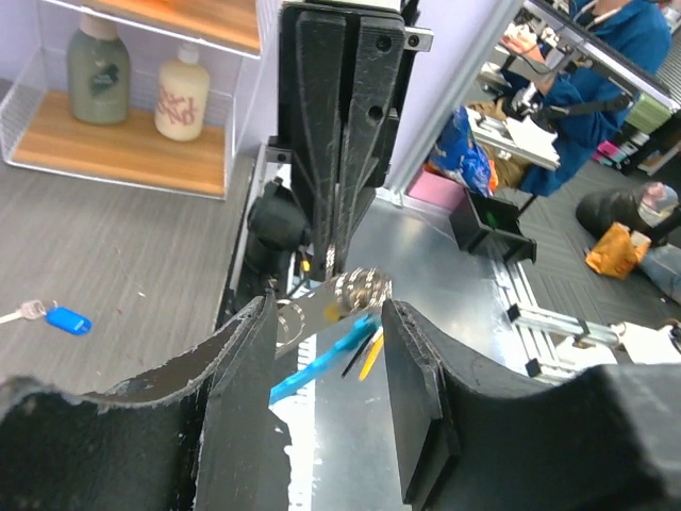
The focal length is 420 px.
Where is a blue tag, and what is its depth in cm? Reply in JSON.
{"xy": [62, 318], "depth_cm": 46.3}
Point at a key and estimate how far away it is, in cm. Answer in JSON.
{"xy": [32, 309], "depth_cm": 46.1}
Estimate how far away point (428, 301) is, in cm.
71.7
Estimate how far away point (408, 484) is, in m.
0.109
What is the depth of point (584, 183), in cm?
375.6
